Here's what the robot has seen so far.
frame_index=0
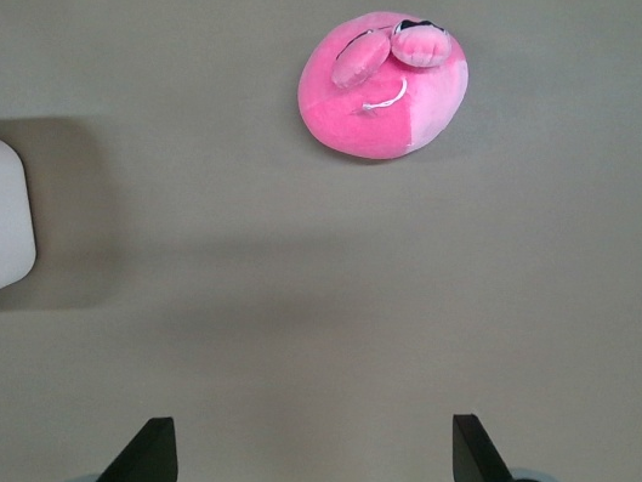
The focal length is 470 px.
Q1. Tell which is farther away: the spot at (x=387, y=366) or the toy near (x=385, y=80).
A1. spot at (x=387, y=366)

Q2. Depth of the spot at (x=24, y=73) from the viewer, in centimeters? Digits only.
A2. 63.1

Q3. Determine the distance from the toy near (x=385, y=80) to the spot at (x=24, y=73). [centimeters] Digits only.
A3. 48.4

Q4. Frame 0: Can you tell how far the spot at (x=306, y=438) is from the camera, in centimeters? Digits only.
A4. 68.2

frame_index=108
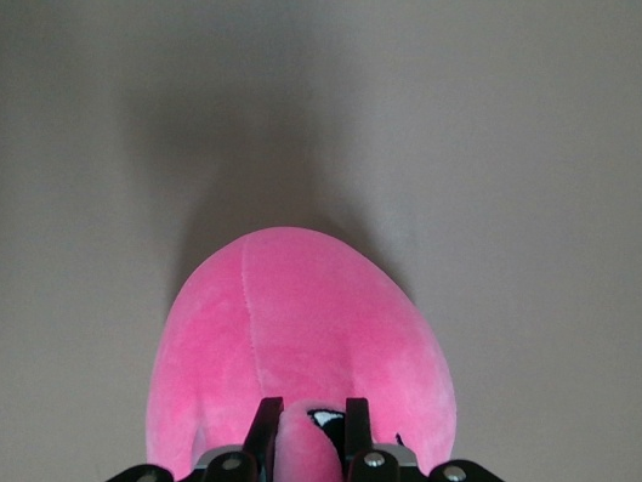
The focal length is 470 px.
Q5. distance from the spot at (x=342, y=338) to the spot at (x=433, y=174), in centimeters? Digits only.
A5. 15.2

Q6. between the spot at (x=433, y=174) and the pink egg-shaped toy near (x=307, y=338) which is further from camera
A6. spot at (x=433, y=174)

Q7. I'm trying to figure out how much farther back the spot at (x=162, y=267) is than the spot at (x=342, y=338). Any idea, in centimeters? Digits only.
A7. 12.0

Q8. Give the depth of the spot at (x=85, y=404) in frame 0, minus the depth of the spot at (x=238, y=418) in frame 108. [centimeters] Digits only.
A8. 54.0

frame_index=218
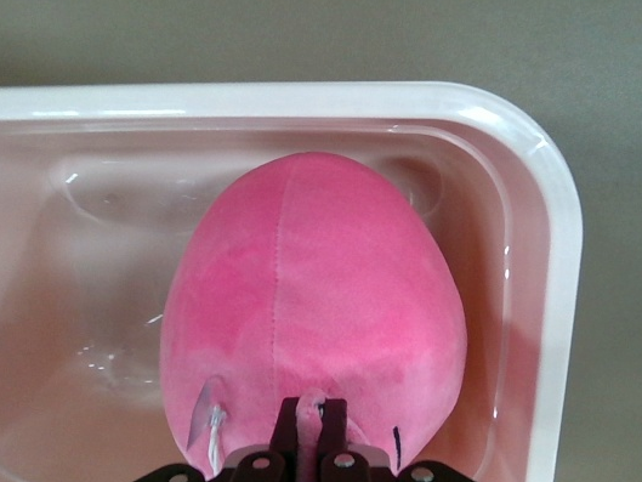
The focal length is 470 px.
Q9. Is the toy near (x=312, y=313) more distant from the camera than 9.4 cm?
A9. Yes.

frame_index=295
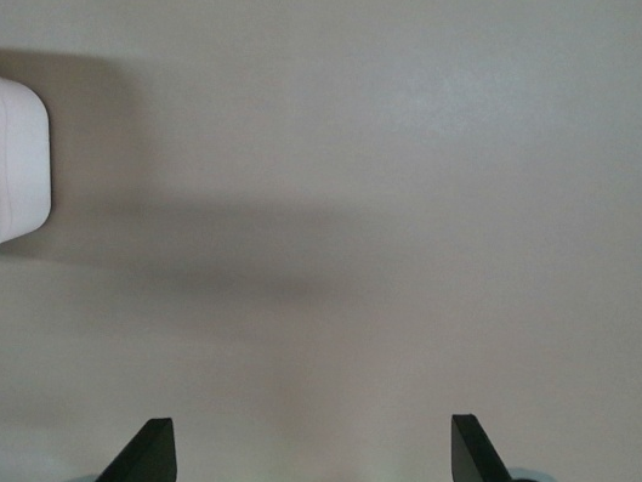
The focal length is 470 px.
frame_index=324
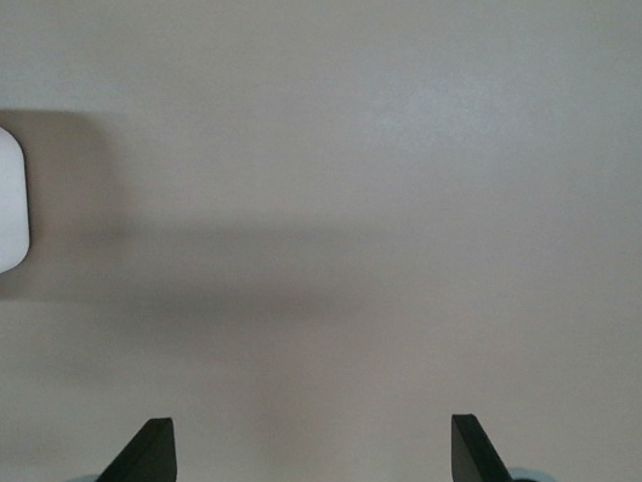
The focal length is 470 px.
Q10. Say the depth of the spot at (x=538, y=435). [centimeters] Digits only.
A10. 63.9

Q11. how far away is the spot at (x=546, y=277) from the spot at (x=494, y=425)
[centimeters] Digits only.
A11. 22.4

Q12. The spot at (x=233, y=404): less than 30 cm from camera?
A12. No.

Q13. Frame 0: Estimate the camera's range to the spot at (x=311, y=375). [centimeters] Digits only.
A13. 66.4

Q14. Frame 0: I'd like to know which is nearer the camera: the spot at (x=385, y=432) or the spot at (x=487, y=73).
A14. spot at (x=487, y=73)

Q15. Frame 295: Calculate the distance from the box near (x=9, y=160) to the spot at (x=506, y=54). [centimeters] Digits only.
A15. 58.8

